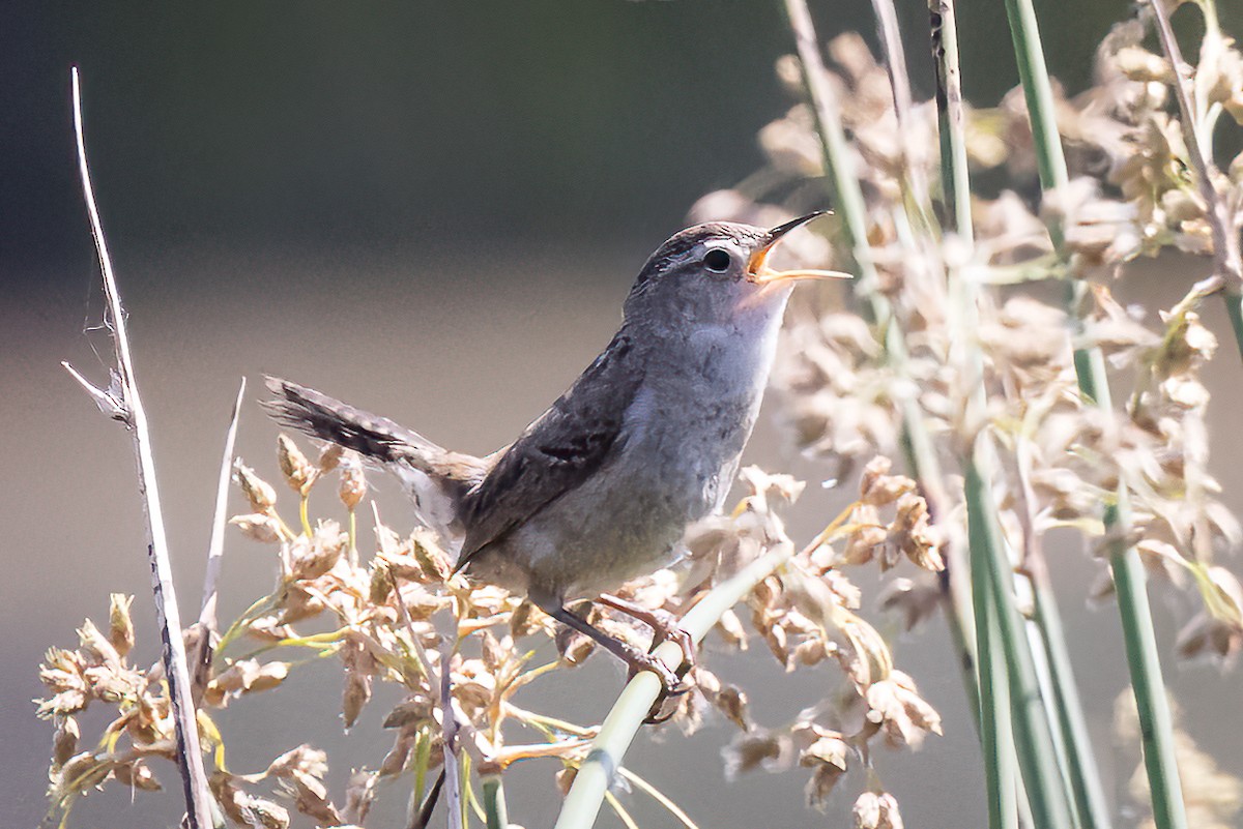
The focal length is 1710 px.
[INFO] the bird distance from viewpoint (metres): 0.325
